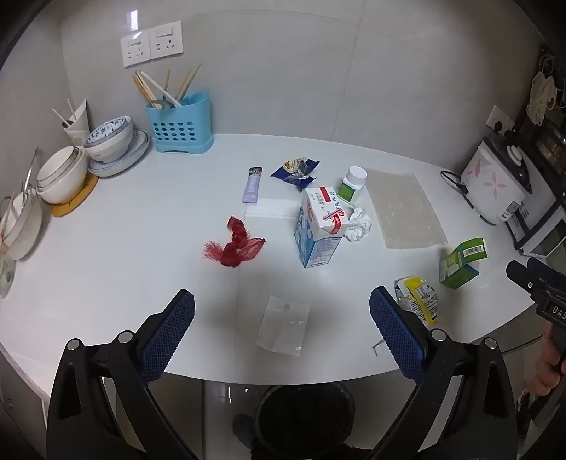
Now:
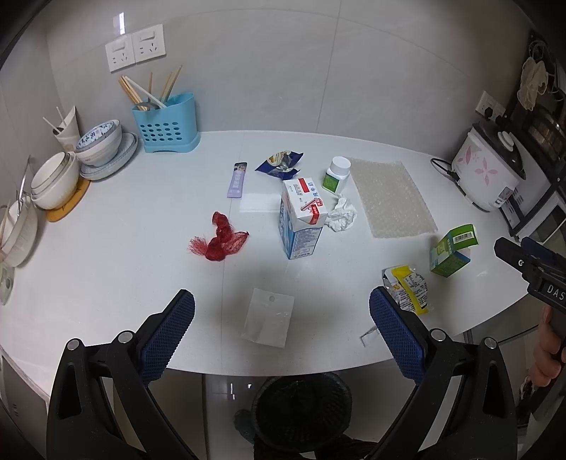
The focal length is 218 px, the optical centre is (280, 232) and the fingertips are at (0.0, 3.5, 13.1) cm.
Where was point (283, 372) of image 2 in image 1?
[296, 381]
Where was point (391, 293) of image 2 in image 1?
[403, 303]
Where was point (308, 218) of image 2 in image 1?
[330, 227]
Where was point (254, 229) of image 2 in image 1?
[270, 236]
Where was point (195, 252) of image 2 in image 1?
[209, 257]
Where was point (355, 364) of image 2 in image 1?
[366, 374]
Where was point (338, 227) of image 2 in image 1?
[353, 236]
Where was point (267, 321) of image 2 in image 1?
[282, 329]
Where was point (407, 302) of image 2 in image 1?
[418, 312]
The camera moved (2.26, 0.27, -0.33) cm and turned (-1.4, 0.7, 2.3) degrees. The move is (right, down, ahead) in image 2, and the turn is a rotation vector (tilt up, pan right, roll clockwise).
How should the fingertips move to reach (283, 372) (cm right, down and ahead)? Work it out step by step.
In image 1: (296, 381)
Lens distortion: too large to triangulate
Depth by eye ≈ 24.6 cm
Right of the camera ≈ 0.3 cm
Down from the camera ≈ 18.5 cm
Offset = (right, down, depth) − fingertips = (0.3, 18.5, 24.6) − (0.0, 3.5, 13.1) = (0.3, 15.0, 11.5) cm
Would the fingertips close on that exact spot? no
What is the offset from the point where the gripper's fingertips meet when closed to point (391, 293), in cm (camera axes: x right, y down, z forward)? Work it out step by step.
In image 1: (403, 303)
Lens distortion: too large to triangulate
Depth by eye ≈ 30.7 cm
Right of the camera ≈ 17.7 cm
Down from the camera ≈ 9.8 cm
Offset = (right, down, depth) − fingertips = (17.7, 9.8, 30.7) − (0.0, 3.5, 13.1) = (17.7, 6.3, 17.6) cm
Would the fingertips close on that exact spot? no
